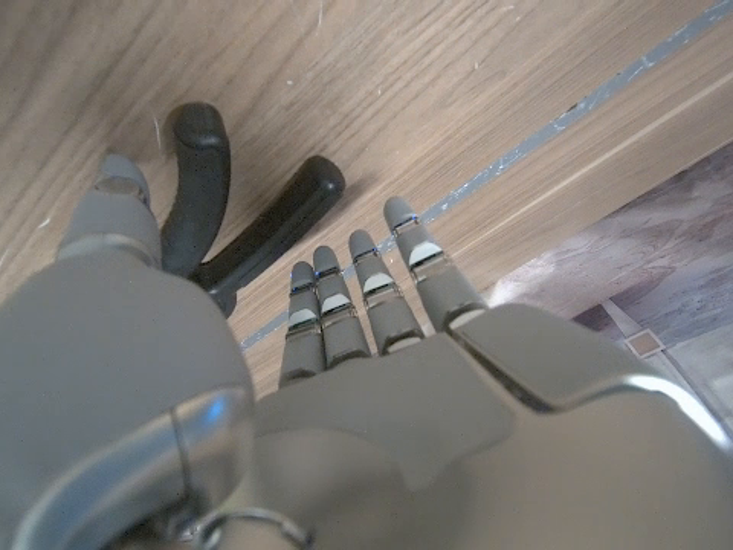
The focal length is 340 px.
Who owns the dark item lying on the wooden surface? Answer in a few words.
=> Can't tell from the photo.
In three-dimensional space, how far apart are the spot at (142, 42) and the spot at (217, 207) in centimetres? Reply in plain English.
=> Straight-line distance, the spot at (142, 42) to the spot at (217, 207): 5.7 cm.
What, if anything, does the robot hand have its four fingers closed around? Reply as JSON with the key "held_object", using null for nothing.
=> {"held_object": null}
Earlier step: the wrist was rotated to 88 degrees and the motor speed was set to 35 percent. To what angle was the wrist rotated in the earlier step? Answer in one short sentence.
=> The wrist was rotated to 88 degrees.
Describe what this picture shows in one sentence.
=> A grey robotic hand with its fingers extended reaches over a wood-grain surface where a black object with two handle-like arms lies, with a patterned floor visible at the right.
